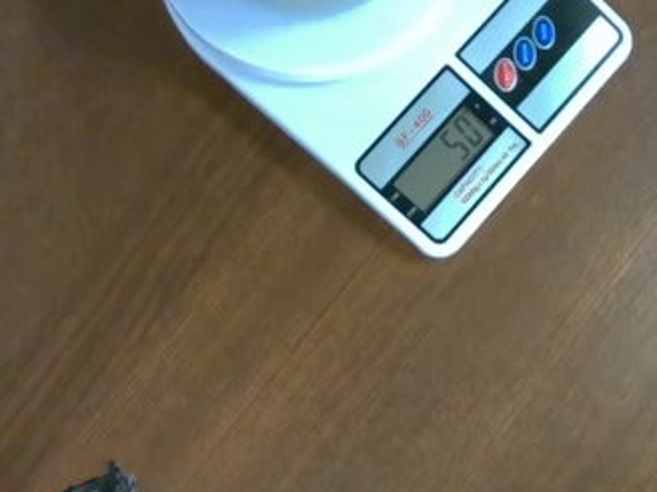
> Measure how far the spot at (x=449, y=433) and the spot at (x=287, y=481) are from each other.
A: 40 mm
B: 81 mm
B
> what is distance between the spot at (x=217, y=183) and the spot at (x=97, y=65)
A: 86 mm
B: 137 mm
A
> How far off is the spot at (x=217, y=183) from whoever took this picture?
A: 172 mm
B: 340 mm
B
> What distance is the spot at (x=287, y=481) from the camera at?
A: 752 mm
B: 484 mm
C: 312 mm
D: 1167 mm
C
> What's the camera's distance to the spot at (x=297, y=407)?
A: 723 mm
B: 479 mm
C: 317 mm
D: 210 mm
C
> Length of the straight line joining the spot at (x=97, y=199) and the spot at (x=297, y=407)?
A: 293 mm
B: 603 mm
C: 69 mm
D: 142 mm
D
